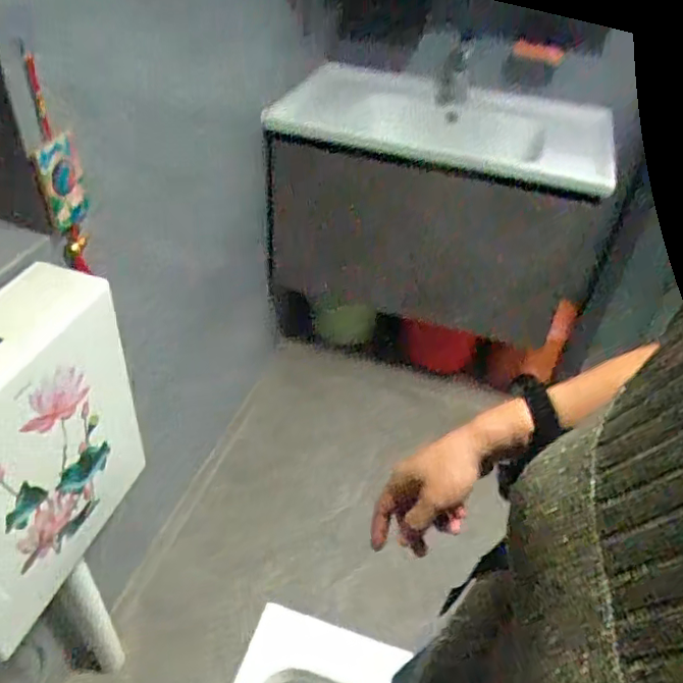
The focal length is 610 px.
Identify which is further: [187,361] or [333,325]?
[333,325]

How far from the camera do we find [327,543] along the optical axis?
4.784 ft

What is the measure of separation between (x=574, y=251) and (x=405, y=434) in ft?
2.230

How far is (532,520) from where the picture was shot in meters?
0.312

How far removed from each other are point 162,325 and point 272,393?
17.21 inches

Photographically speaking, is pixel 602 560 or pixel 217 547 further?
pixel 217 547

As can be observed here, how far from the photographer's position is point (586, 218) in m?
1.581

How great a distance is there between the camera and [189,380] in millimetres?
1566

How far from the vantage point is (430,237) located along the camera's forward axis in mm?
1568

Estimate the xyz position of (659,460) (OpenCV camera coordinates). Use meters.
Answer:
(0.138, 0.051, 0.263)

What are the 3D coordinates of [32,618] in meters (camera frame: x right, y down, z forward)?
(-0.450, 0.403, 0.881)

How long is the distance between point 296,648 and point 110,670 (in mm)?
380

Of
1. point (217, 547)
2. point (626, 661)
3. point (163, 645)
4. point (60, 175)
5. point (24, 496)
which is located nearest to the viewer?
point (626, 661)

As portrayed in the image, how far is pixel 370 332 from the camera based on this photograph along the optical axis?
176.7 centimetres

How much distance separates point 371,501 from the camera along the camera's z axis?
1538 millimetres

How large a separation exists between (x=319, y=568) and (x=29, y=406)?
914 millimetres

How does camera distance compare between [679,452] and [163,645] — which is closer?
[679,452]

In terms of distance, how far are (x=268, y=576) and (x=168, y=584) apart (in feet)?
0.755

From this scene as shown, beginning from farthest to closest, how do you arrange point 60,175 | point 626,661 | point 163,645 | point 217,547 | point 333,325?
point 333,325 > point 217,547 > point 163,645 > point 60,175 > point 626,661

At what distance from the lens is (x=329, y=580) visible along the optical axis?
4.634 feet

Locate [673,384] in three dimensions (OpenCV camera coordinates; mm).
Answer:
(152, 20, 278)

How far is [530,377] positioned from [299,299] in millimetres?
740

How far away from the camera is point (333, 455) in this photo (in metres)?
1.622
